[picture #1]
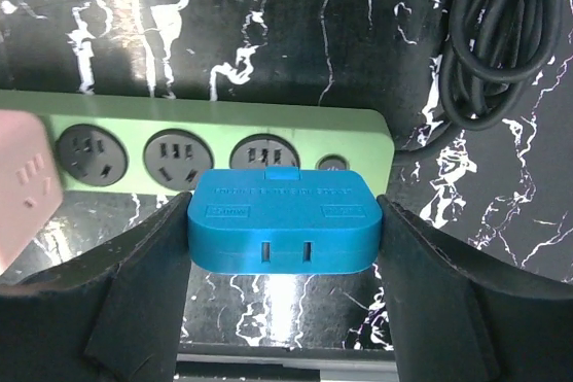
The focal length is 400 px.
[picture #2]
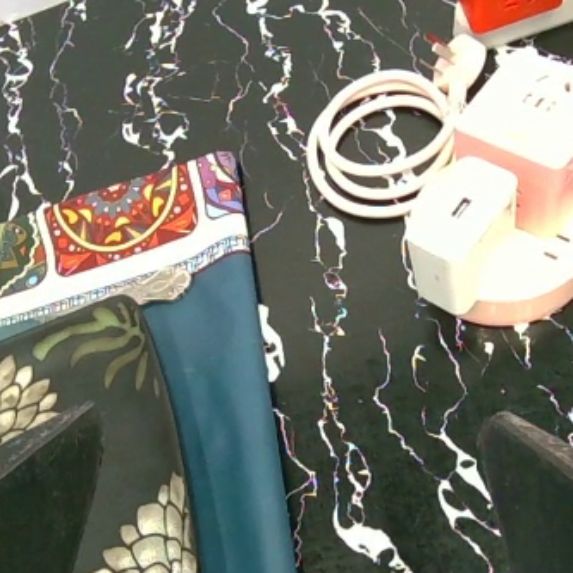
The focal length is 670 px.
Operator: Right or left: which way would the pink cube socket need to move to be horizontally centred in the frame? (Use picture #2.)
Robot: left
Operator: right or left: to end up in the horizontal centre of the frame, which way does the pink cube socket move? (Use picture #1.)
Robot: right
